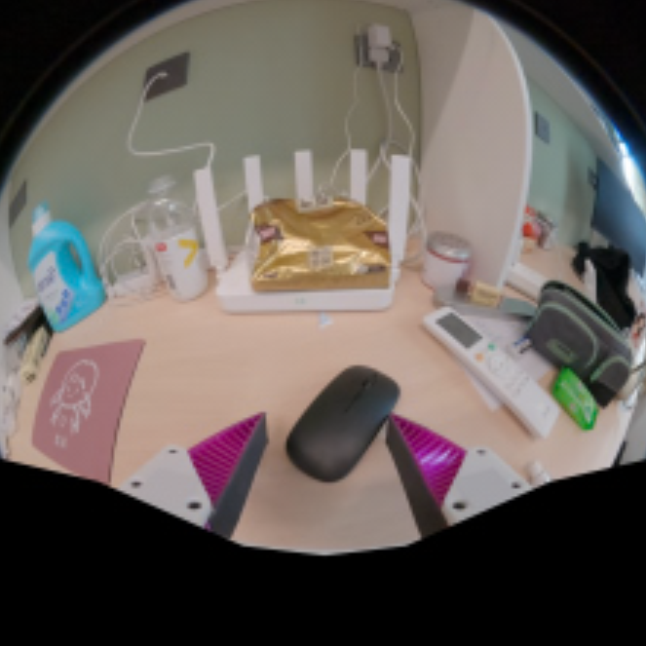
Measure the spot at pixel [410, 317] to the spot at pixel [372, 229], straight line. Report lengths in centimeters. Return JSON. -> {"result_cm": 11.8}
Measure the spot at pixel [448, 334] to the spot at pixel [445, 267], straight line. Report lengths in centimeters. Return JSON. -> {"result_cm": 11.1}
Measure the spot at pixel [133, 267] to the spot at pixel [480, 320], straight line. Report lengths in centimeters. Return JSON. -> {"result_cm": 60.5}
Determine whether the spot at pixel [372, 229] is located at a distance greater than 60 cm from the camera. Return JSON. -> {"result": false}
